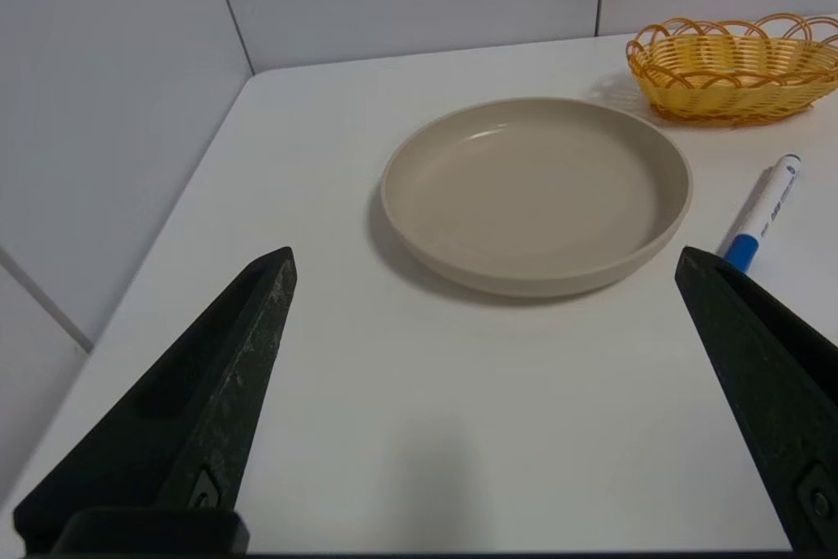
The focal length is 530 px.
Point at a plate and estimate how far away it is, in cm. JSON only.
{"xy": [535, 188], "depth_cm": 39.1}
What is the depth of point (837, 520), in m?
0.072
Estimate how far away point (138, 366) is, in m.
0.320
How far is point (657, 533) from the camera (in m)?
0.224
